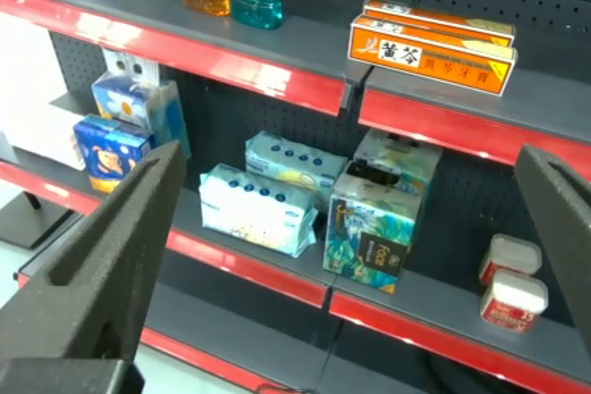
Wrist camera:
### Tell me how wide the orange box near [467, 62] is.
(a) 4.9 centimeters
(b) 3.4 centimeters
(a) 4.9 centimeters

